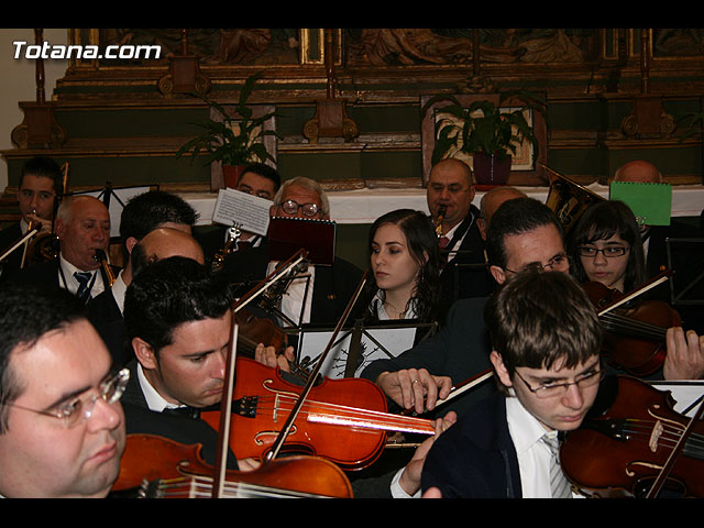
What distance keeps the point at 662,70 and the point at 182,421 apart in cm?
544

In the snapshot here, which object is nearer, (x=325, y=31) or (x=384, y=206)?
(x=384, y=206)

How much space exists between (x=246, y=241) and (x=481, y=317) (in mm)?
2223

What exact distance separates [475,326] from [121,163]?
12.2ft

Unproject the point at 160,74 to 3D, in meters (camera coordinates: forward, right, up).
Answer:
(6.07, -1.53, 1.51)

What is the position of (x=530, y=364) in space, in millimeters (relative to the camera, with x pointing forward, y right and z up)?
(1829, 430, -242)

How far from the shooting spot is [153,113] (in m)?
5.84

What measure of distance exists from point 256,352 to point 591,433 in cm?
128

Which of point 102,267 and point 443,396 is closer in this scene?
point 443,396

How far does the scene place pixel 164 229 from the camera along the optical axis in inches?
125

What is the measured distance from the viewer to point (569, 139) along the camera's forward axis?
6.00m

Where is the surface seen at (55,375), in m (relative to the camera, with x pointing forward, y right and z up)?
(1.41, -0.55, -0.21)

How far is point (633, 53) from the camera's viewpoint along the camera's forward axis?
20.1 feet

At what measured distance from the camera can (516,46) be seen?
248 inches

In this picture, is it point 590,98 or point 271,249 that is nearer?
point 271,249

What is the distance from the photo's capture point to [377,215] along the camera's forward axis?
5082mm

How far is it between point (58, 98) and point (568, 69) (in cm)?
406

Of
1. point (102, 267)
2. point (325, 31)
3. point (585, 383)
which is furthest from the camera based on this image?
point (325, 31)

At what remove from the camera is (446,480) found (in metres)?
1.77

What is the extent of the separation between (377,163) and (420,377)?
11.8ft

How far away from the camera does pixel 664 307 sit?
2951 millimetres

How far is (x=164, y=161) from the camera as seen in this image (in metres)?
5.74

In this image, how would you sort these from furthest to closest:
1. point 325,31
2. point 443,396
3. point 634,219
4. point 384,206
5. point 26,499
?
1. point 325,31
2. point 384,206
3. point 634,219
4. point 443,396
5. point 26,499
